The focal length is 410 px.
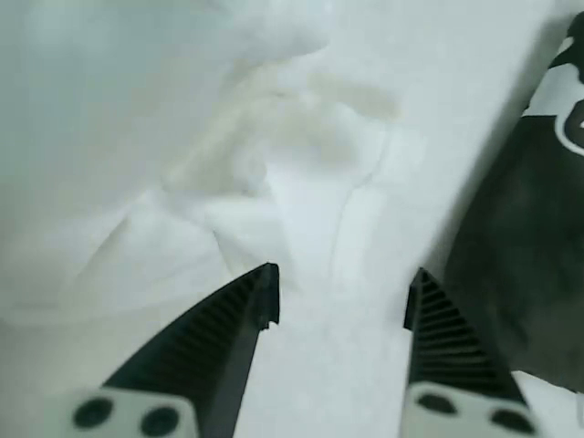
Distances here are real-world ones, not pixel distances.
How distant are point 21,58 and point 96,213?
0.07 m

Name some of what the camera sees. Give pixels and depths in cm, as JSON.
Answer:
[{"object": "folded dark shirt", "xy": [521, 256], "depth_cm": 17.1}]

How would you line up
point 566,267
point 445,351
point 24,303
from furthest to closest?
point 24,303, point 566,267, point 445,351

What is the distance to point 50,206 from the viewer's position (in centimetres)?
18.7

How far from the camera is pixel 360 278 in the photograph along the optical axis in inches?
7.86

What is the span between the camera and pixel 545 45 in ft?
0.57

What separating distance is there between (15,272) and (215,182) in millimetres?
106

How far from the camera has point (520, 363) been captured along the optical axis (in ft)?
0.57

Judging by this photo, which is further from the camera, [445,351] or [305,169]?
[305,169]

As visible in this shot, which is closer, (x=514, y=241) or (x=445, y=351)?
(x=445, y=351)

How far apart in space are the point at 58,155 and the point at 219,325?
0.421ft

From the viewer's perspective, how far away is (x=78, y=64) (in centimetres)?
17.2

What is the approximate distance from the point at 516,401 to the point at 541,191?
119 mm

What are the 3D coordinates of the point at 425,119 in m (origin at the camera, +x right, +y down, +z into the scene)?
(0.054, -0.044, 0.181)

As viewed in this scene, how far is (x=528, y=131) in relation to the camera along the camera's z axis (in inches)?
6.72

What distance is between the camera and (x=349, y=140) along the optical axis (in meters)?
0.18

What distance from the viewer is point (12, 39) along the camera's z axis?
168 millimetres

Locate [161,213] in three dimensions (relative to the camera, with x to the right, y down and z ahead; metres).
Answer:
(-0.065, -0.002, 0.189)
